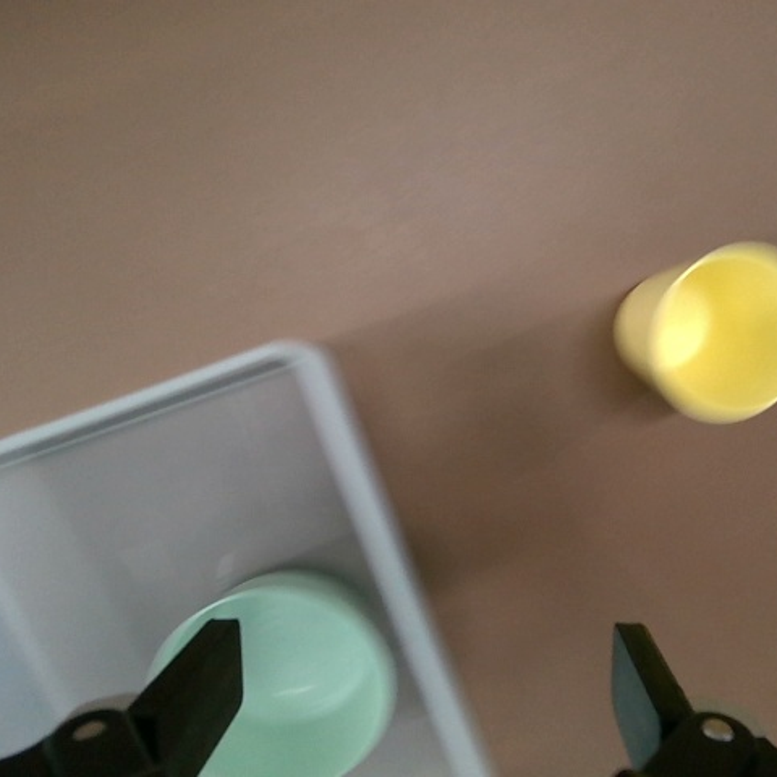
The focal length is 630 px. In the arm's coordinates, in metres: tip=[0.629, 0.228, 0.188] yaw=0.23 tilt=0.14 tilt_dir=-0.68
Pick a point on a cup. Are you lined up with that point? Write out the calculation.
Cup: pixel (717, 331)
Where the gripper would land: (420, 437)
Error right in the picture ~ 0.167 m
Error up in the picture ~ 0.055 m
Picture right, in the arm's axes = (cos(yaw), sin(yaw)) = (cos(0.23), sin(0.23)) = (0.974, 0.228)
Picture up, in the arm's axes = (-sin(yaw), cos(yaw)) = (-0.228, 0.974)
Move = error right * picture right + error up * picture up = 0.167 * (0.974, 0.228) + 0.055 * (-0.228, 0.974) = (0.150, 0.092) m
Target = tip + move = (0.629, 0.228) + (0.150, 0.092) = (0.779, 0.320) m
Length of the move = sqrt(0.150**2 + 0.092**2) = 0.176 m
Lined up (within 0.02 m)? 0.176 >= 0.02, so no
